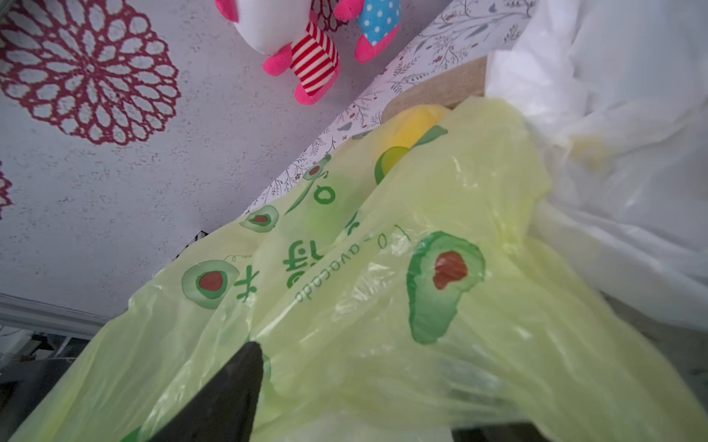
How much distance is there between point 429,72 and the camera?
0.368 m

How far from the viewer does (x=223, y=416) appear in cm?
6.7

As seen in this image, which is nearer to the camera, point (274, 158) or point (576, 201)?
point (576, 201)

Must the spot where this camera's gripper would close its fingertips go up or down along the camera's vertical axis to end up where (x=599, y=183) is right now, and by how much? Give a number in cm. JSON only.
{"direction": "up", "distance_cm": 6.5}

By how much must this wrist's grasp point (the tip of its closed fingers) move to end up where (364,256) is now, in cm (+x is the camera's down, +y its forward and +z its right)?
(-3.5, 1.1, 0.5)

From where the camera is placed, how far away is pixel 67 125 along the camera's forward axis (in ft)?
1.217

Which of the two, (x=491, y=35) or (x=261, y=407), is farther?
(x=491, y=35)

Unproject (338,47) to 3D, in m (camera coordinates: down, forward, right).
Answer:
(-0.291, 0.456, -0.022)

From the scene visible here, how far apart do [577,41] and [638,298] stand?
115 mm

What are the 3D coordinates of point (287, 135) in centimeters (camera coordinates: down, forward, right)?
(-15.5, 51.0, -12.9)

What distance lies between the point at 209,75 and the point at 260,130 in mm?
113

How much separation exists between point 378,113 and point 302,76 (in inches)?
5.18

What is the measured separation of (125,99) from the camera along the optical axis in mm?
383

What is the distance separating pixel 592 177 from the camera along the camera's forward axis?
11.6 centimetres

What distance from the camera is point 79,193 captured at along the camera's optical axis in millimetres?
423

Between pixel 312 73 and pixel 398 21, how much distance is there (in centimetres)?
16.2

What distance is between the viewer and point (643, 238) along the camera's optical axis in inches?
3.92

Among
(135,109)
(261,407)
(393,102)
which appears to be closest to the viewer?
(261,407)

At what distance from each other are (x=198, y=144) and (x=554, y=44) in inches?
19.96

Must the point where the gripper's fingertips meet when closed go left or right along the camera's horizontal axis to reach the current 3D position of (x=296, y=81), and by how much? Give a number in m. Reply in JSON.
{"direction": "left", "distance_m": 0.103}

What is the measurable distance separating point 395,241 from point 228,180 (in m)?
0.493

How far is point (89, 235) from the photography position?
1.514 ft

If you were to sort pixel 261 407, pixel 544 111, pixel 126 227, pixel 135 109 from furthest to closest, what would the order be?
pixel 126 227
pixel 135 109
pixel 544 111
pixel 261 407

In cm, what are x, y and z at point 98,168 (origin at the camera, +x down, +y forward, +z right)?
(-7.5, 41.5, -42.4)

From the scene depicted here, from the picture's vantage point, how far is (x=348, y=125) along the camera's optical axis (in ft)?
1.389

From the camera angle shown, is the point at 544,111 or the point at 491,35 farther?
the point at 491,35

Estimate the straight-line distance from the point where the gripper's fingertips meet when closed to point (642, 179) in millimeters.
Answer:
144
